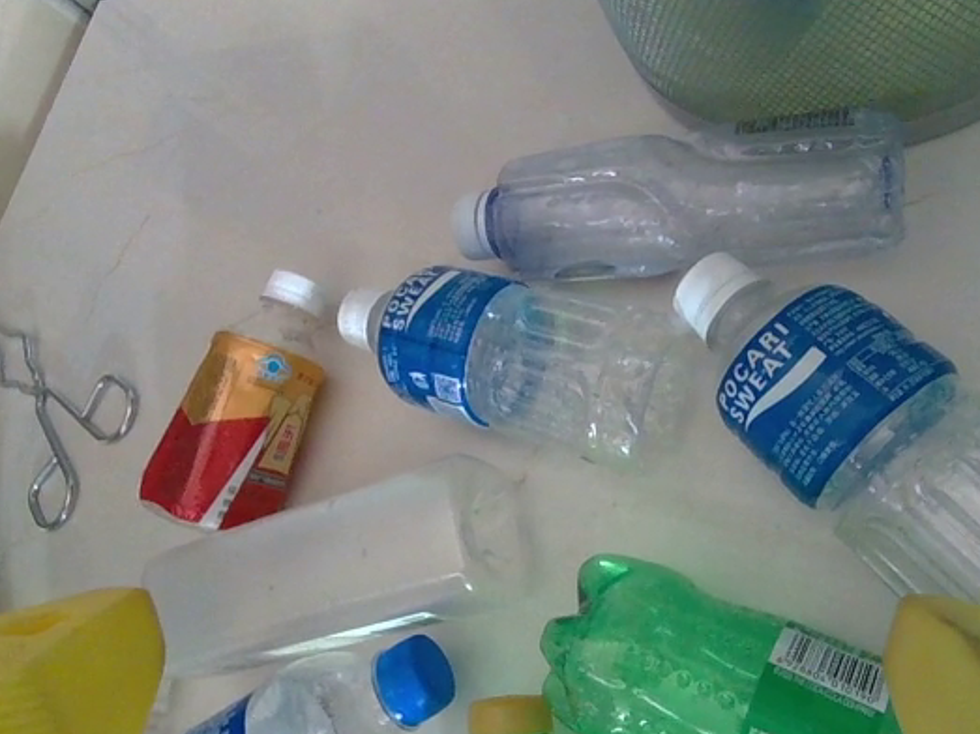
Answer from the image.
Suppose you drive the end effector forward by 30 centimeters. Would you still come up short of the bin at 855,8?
no
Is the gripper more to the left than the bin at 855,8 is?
yes
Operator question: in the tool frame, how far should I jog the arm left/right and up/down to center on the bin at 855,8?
10.4 centimeters to the right, 6.9 centimeters up
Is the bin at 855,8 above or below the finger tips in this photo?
above
